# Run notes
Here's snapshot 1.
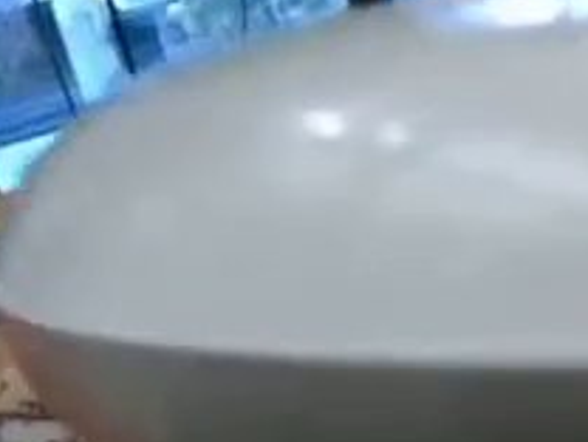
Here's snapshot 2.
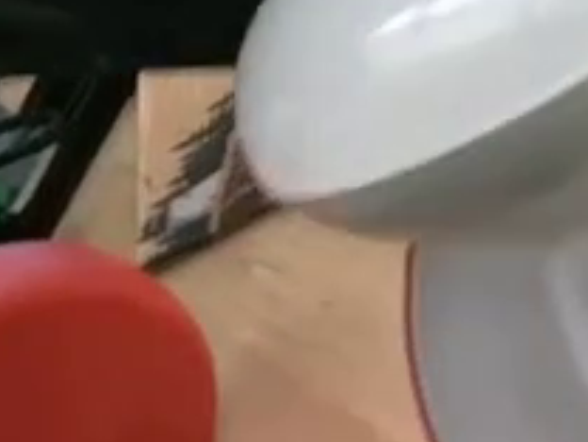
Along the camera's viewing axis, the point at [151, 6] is 15.9 cm out.
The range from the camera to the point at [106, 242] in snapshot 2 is 51.0 cm.
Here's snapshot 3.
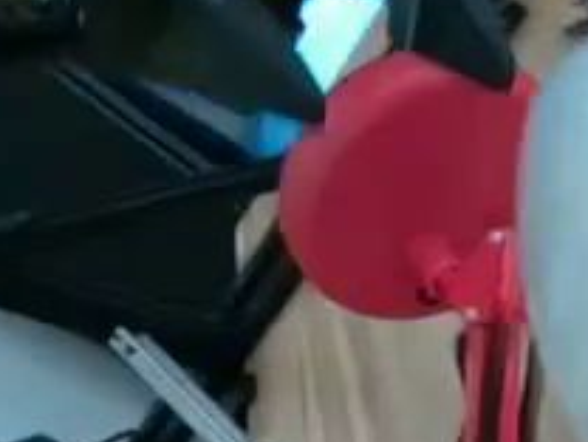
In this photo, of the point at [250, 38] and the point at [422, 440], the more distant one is the point at [422, 440].
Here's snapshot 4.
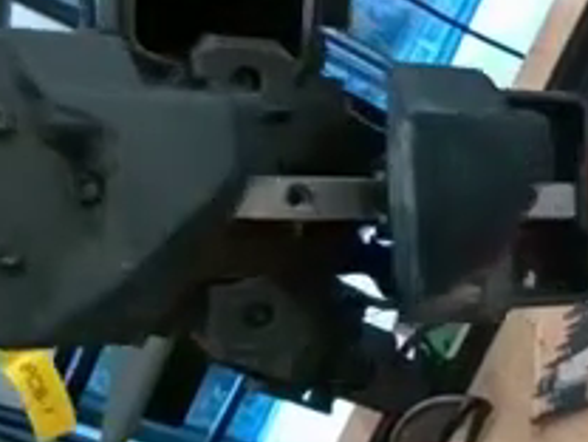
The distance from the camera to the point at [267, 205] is 21.3 cm.
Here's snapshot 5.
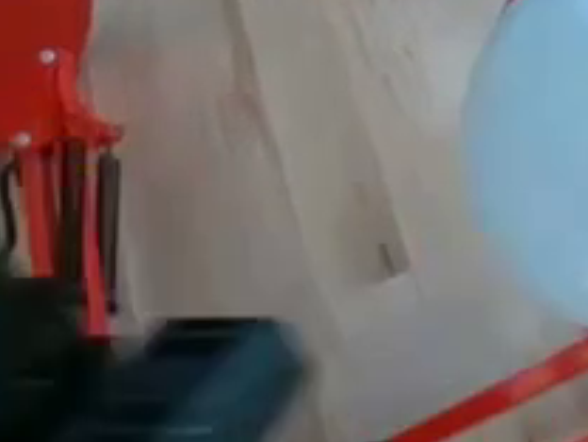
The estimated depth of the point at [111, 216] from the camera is 46.6 cm.
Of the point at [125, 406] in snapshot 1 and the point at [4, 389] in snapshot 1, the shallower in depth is the point at [125, 406] in snapshot 1.
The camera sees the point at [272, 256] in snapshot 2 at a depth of 40.9 cm.
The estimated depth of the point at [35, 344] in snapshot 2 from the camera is 31.3 cm.
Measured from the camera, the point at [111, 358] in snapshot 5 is 23.7 cm away.
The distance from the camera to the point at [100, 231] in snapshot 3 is 73.0 cm.
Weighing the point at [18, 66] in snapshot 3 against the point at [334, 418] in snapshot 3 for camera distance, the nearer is the point at [18, 66] in snapshot 3.
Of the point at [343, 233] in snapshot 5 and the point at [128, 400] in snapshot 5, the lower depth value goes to the point at [128, 400] in snapshot 5.
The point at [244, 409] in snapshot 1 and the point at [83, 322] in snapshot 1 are 1.5 cm apart.
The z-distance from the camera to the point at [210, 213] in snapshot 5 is 45.1 cm.
